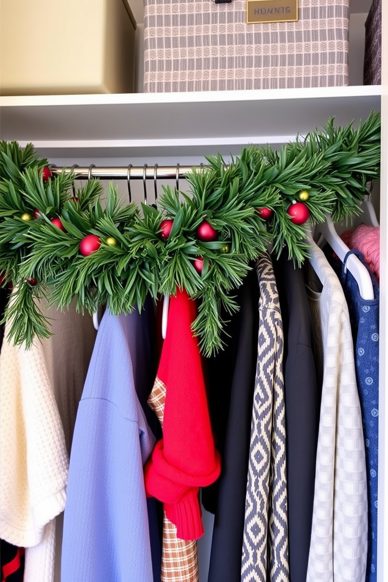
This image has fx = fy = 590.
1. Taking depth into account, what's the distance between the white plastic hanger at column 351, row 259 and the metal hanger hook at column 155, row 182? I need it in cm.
49.9 cm
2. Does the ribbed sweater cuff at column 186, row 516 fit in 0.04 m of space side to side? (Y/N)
N
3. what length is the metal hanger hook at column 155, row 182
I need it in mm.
100 mm
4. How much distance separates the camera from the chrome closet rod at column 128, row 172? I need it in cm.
141.5 cm
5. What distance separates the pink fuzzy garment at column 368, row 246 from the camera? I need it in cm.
134.9 cm
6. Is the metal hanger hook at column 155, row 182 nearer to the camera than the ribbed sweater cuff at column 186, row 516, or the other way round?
the ribbed sweater cuff
